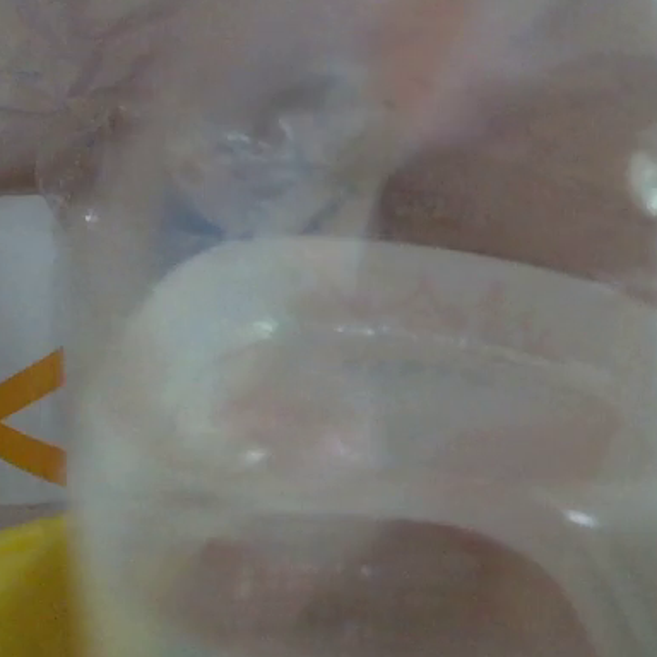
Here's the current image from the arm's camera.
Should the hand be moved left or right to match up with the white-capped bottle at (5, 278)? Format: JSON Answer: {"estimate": "left"}
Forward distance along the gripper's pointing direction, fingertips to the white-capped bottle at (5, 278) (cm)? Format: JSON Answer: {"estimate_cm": 12.5}
